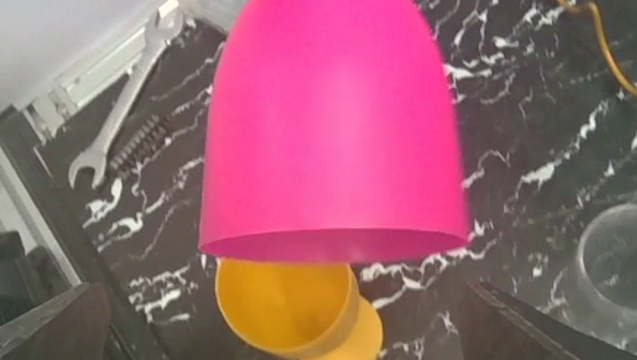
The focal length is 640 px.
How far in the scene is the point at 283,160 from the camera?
0.563 feet

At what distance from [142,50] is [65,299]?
61.1 centimetres

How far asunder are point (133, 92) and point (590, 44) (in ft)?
1.463

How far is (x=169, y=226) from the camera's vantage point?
599mm

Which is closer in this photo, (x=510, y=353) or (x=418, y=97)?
(x=510, y=353)

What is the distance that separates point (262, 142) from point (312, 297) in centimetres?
24.7

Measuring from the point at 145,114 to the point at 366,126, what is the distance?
1.728 ft

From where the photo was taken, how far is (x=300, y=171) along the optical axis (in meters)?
0.169

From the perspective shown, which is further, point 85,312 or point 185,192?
point 185,192

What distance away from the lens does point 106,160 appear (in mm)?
642

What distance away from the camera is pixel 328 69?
17.7 centimetres

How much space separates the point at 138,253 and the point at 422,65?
467mm

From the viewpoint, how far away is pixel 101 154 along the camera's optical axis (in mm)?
641

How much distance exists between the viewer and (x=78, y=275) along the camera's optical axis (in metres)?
0.598

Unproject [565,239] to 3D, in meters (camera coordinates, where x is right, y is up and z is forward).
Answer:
(0.197, -0.048, 0.513)

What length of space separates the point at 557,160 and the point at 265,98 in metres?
0.421

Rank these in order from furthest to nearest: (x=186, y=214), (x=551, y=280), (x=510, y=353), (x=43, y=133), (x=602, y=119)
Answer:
(x=43, y=133) → (x=186, y=214) → (x=602, y=119) → (x=551, y=280) → (x=510, y=353)

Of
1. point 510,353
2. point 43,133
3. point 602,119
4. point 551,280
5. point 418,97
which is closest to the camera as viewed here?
point 510,353

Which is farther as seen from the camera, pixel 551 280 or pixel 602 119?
pixel 602 119

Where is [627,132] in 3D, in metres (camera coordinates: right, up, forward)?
(0.255, 0.039, 0.539)

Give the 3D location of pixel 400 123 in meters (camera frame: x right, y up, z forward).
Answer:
(0.022, 0.015, 0.174)

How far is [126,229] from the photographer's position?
60.7 centimetres

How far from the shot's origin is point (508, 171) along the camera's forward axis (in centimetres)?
54.7
